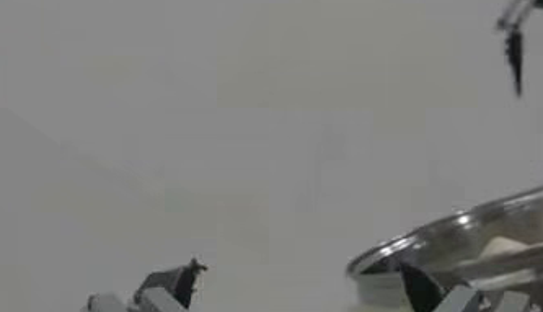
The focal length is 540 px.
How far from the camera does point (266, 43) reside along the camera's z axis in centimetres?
76.8

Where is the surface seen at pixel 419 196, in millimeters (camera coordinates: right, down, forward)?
(215, 59, 780)

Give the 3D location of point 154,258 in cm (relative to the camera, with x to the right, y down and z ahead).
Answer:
(-15.1, 13.2, 69.2)

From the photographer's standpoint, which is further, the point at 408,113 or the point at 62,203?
the point at 408,113

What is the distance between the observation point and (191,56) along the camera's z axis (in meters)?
0.74

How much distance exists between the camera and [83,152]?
0.69 m

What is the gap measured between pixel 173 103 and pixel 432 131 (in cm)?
38.2

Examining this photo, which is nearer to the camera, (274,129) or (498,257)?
(498,257)

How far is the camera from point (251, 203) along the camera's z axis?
2.394 ft

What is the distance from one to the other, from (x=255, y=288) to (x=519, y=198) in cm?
36.0

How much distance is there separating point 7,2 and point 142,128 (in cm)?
23.9

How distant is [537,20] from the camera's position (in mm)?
869

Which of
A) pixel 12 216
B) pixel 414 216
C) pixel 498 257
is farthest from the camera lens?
pixel 414 216

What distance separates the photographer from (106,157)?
0.70 metres

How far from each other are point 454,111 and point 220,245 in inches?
15.86

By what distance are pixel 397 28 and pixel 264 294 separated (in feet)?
1.44

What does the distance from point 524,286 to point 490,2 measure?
70.5 cm

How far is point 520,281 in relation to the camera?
0.26 metres

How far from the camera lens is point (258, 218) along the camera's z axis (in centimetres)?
72.8

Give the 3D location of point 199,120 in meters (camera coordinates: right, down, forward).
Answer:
(-0.098, -0.049, 0.731)

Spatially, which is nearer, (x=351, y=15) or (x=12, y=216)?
(x=12, y=216)

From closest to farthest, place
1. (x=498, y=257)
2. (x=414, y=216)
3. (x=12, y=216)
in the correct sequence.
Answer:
(x=498, y=257) < (x=12, y=216) < (x=414, y=216)

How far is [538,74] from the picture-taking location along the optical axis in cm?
85.3
